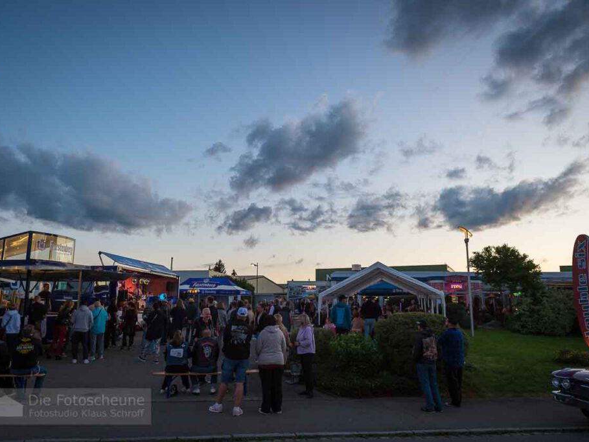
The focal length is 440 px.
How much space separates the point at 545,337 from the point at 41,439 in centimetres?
2231

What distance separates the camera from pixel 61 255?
1494cm

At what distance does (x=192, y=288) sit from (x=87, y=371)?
1494 centimetres

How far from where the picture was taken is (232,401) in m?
8.24

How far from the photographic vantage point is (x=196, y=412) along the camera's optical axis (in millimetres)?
7456

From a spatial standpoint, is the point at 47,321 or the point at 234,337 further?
the point at 47,321

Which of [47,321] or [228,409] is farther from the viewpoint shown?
[47,321]

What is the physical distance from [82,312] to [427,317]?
9.41 m

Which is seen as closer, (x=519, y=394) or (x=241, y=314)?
(x=241, y=314)

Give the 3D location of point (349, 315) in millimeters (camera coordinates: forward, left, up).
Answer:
(14136, -1774, -3077)

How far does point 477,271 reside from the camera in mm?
31067

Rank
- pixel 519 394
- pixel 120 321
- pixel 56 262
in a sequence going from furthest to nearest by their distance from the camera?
pixel 120 321 → pixel 56 262 → pixel 519 394

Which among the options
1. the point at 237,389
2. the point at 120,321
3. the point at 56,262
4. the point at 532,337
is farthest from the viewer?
the point at 532,337

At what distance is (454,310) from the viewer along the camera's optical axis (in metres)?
28.2

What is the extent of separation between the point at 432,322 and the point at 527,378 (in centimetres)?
318

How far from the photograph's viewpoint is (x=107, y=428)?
6.59 m

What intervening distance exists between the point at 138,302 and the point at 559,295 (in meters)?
22.0

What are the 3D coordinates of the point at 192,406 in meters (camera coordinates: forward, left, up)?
(7.84, 1.86, -3.37)

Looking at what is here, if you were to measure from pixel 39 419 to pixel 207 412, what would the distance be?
2.65 meters

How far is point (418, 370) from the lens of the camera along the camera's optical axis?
8180mm

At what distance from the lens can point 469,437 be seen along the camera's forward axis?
6703 mm

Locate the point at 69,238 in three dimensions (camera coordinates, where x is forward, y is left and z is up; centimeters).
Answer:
(1561, 817, -66)

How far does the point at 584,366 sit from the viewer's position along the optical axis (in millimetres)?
12236
